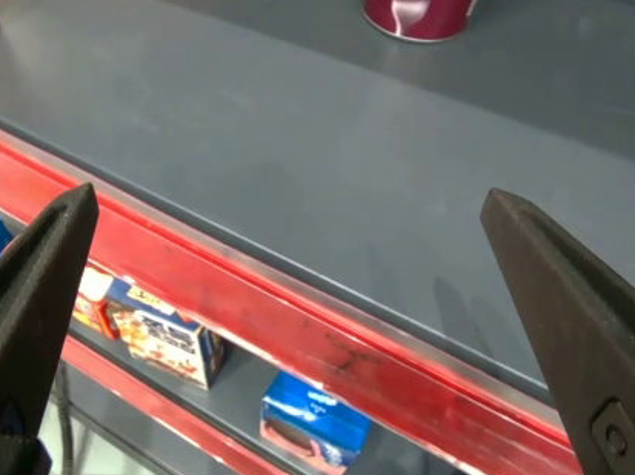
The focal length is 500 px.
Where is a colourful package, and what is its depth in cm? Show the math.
Location: (312, 425)
Opposite edges: (263, 398), (359, 453)
Span in the image = √((359 − 263)² + (453 − 398)²) = 111 px
True span ≈ 9.8 cm
Depth = focal length × true span / span in the image = 500 × 9.8 / 111 = 44.1 cm
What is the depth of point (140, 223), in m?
0.264
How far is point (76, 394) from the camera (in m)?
1.018
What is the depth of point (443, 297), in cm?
23.1
